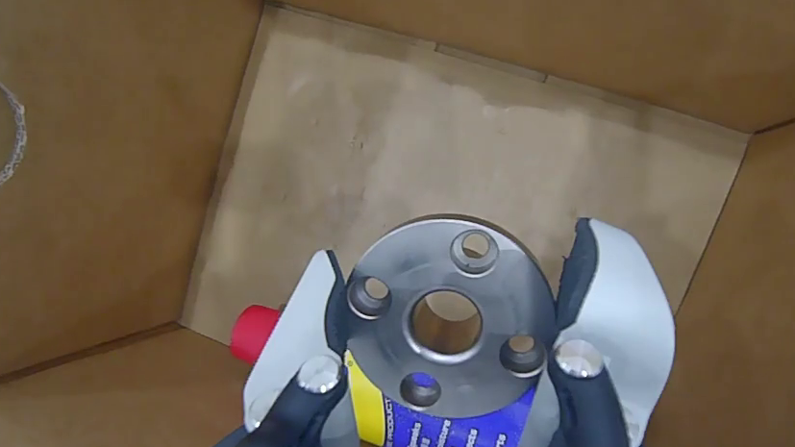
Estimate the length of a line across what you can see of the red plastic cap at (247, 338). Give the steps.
Real size ≈ 3.0 cm
Edge pixels: (237, 358), (264, 307)
Size in pixels = √((264 - 237)² + (358 - 307)²) = 58 px
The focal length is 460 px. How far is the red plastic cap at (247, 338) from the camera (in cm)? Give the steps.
Depth = focal length × real size / size in pixels = 460 × 3.0 / 58 = 23.8 cm
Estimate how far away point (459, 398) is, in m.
0.120
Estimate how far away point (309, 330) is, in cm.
10.1
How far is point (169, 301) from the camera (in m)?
0.286
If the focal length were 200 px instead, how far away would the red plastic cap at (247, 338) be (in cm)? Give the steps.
Depth = focal length × real size / size in pixels = 200 × 3.0 / 58 = 10.3 cm
